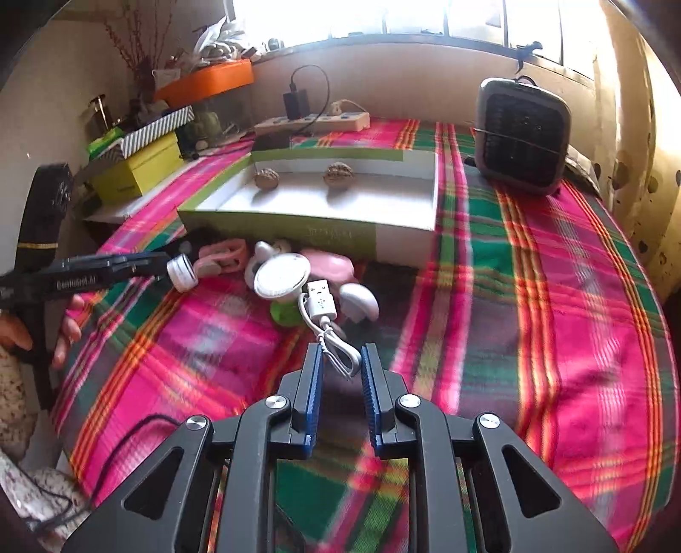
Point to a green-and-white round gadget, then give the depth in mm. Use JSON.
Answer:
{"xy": [283, 281], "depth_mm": 146}

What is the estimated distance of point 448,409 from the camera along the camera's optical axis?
0.114 meters

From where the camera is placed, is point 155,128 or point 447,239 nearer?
point 447,239

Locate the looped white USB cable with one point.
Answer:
[336,340]

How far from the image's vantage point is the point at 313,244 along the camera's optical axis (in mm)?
199

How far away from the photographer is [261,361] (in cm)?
14.8

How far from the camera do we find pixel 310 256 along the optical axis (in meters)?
0.173

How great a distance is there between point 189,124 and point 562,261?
806mm

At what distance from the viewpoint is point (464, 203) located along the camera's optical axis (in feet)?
0.772

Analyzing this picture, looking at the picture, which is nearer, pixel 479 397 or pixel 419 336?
pixel 479 397

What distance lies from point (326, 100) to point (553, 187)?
0.570 meters

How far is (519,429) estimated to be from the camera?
9.7 cm

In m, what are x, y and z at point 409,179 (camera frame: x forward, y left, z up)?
(0.272, -0.080, 0.120)

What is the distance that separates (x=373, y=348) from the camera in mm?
112

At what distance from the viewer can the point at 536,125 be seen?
0.596 feet

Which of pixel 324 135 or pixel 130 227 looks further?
pixel 324 135

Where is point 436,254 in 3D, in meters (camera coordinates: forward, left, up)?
(0.190, -0.075, 0.024)

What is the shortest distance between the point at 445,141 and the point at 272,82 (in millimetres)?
502

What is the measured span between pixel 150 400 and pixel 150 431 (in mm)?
24
